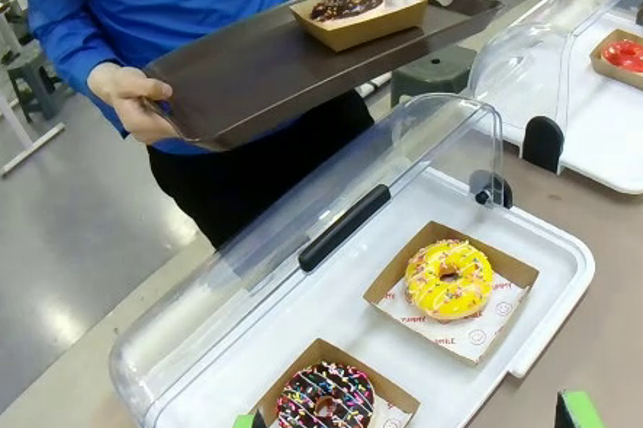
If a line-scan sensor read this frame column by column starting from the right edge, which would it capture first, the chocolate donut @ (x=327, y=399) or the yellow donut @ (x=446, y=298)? The yellow donut
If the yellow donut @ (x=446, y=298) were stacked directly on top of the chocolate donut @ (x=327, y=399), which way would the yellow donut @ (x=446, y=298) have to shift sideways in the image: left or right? Left
